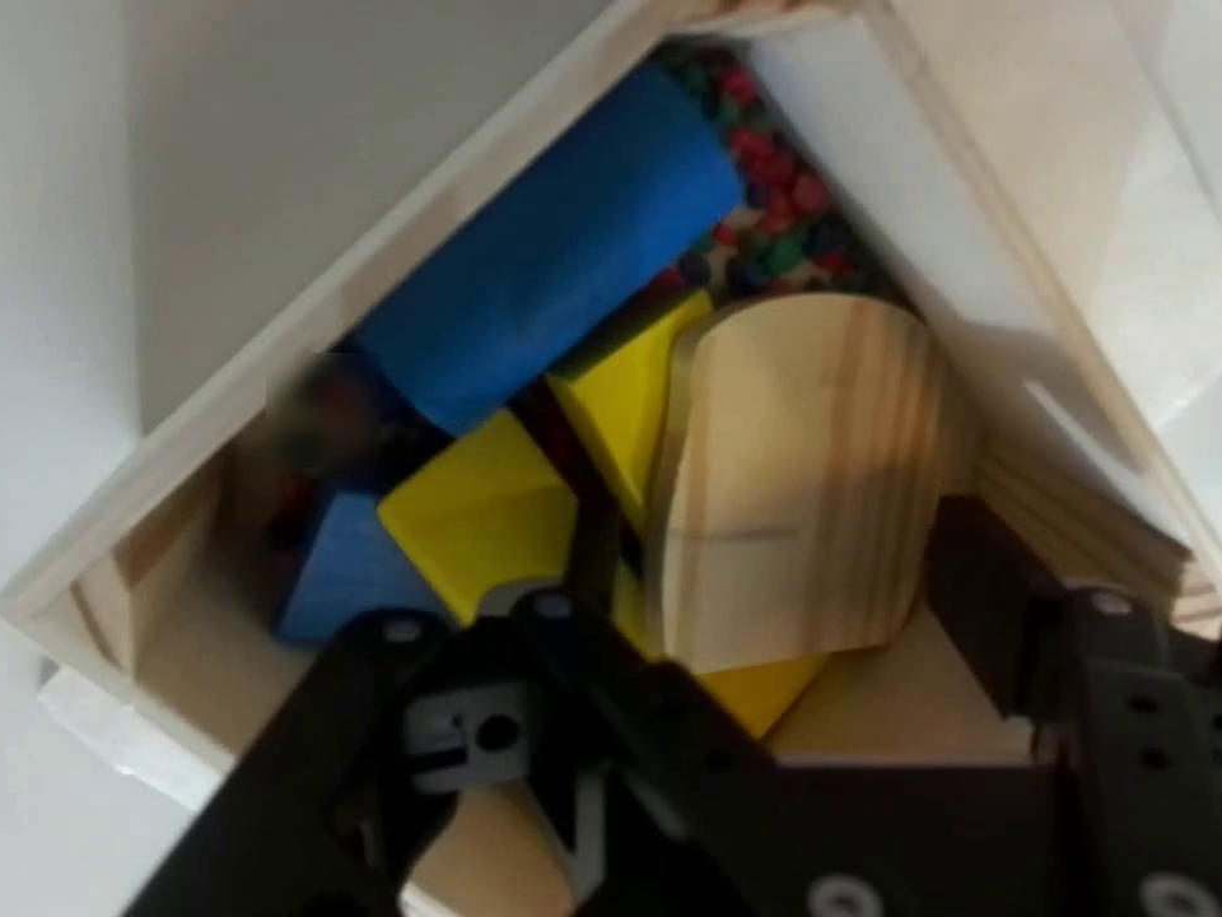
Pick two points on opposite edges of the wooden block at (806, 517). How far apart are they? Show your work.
Physical size: about 7.0 cm
Edges: (783, 662), (843, 293)
Size in the image = sqrt((843 - 783)^2 + (662 - 293)^2) = 374 px
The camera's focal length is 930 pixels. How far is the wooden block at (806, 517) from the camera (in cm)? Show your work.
Distance from the camera = focal length * physical size / size in the image = 930 * 7.0 / 374 = 17.4 cm
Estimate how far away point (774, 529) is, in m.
0.169
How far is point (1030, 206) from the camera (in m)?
0.184
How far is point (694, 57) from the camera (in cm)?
15.4
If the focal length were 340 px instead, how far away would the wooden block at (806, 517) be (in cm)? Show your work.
Distance from the camera = focal length * physical size / size in the image = 340 * 7.0 / 374 = 6.4 cm
